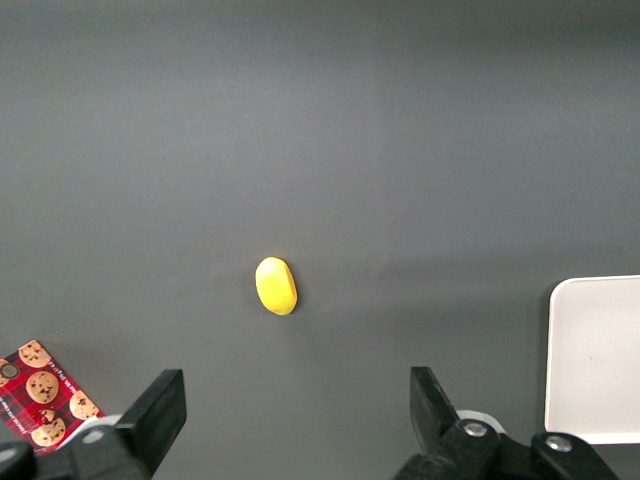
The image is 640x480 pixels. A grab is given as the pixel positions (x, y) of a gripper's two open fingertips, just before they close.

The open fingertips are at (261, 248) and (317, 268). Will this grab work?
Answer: No

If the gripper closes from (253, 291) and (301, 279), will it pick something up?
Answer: Yes

